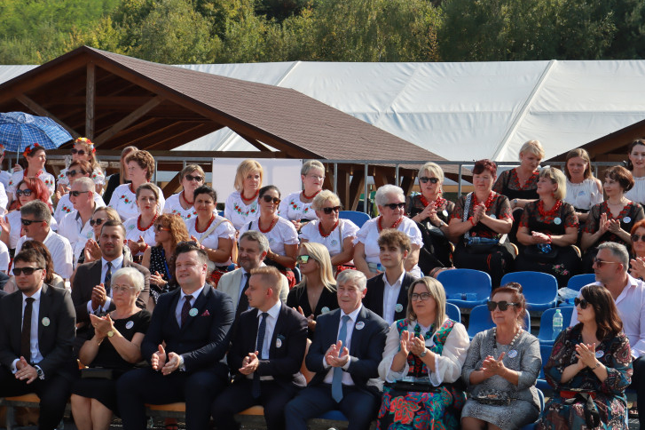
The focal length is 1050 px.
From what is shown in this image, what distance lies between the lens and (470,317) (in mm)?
8139

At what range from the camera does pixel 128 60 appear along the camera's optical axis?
15.1 metres

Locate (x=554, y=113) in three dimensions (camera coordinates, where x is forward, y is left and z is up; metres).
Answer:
(23.43, -5.21, 2.28)

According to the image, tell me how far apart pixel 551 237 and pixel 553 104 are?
50.7 feet

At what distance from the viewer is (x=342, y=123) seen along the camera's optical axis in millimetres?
20652

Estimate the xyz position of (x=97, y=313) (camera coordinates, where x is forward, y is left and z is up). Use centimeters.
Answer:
(813, 175, -76)

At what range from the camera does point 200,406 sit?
7398 millimetres

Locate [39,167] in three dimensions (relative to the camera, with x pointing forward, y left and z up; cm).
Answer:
(1095, 295, 49)

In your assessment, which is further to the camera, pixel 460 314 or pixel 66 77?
pixel 66 77

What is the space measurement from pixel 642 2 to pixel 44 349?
41065 mm

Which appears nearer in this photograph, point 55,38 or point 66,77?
point 66,77

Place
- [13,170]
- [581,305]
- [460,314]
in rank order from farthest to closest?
1. [13,170]
2. [460,314]
3. [581,305]

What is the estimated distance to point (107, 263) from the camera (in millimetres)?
8321

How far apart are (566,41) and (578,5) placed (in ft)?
5.44

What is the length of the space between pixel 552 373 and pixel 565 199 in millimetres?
3037

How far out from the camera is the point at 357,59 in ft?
168

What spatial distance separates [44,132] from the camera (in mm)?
13383

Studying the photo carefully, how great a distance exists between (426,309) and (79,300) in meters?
2.92

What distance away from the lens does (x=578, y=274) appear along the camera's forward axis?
8.95 meters

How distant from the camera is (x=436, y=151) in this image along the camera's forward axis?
23.1 metres

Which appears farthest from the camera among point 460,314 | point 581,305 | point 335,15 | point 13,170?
point 335,15

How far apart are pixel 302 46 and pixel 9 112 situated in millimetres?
39091
